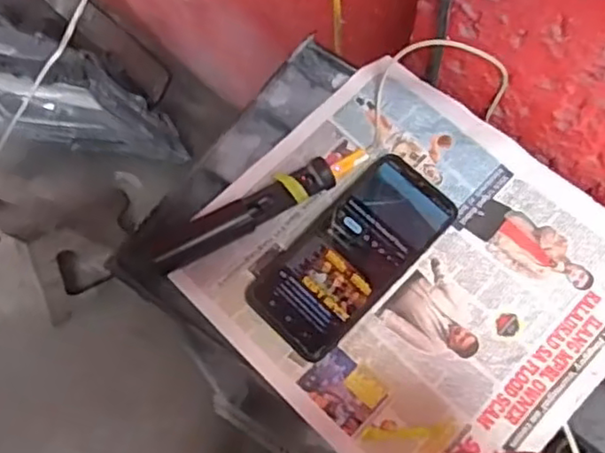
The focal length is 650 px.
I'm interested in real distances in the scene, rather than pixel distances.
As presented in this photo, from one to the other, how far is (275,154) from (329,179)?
59mm

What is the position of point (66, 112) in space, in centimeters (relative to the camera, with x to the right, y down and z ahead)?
(-52.9, -25.6, 149.4)

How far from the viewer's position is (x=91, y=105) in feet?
4.92

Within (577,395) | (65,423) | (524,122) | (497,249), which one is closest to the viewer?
(577,395)

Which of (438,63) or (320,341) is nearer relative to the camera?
(320,341)

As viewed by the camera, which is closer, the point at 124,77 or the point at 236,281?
the point at 236,281

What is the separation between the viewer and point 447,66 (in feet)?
1.98

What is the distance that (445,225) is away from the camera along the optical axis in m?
0.53

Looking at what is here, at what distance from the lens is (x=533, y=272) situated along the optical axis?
1.690ft

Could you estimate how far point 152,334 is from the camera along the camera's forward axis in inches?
54.03

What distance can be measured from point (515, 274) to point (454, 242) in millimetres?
55

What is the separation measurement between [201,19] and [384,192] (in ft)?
2.45

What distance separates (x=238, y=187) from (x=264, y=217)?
0.04 m

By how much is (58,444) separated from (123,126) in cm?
69.7

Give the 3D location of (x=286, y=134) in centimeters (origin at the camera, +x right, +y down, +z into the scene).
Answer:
(-1.4, -8.1, 57.5)

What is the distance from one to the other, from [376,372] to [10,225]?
88.7 centimetres

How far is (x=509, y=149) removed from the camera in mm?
555

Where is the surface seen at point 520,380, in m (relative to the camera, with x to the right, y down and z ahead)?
(0.167, 0.117, 0.489)

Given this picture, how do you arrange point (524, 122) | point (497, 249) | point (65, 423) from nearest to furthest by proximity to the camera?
point (497, 249) < point (524, 122) < point (65, 423)

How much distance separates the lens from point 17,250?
1.53 metres

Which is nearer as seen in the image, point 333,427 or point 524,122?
point 333,427

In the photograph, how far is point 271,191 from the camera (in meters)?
0.54

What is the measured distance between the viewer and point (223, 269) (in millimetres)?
524
